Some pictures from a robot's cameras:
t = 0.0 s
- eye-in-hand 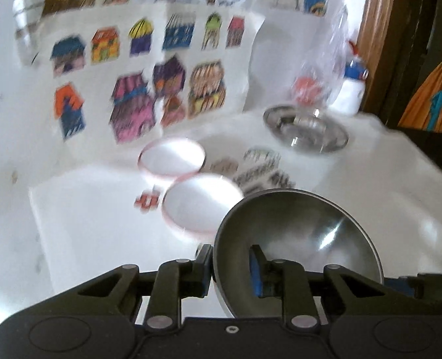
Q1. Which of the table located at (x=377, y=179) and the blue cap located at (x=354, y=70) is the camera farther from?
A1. The blue cap lies farther out.

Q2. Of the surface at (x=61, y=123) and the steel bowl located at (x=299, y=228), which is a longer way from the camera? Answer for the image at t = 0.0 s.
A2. The surface at (x=61, y=123) is deeper.

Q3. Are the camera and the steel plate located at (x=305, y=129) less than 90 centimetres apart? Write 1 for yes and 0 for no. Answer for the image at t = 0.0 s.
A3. 1

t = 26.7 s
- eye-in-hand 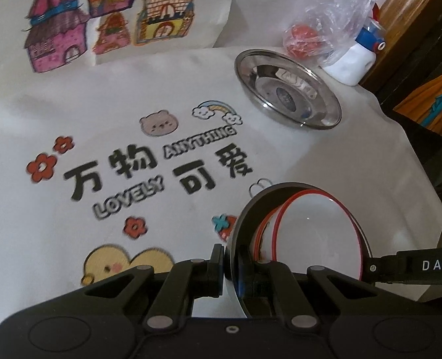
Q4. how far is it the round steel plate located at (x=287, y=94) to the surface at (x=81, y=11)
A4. My estimate is 29.6 centimetres.

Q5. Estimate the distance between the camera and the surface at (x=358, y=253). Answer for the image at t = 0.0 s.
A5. 16.0 centimetres, roughly.

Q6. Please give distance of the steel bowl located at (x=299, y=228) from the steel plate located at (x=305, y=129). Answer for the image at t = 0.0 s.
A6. Close to 33.2 centimetres.

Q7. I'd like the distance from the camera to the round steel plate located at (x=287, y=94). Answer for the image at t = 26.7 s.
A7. The round steel plate located at (x=287, y=94) sits about 33.4 centimetres away.

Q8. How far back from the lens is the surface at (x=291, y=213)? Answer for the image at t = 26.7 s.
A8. Roughly 15.3 centimetres from the viewpoint.

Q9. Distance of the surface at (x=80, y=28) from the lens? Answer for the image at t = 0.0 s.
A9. It's about 23.7 centimetres away.

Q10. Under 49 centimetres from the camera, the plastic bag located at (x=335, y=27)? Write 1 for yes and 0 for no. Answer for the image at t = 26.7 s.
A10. 1

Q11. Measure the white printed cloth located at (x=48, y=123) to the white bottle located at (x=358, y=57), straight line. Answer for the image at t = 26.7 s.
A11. About 50.9 centimetres, straight-line.

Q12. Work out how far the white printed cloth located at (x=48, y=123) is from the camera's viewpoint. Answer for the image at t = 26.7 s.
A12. Depth: 20.5 centimetres.

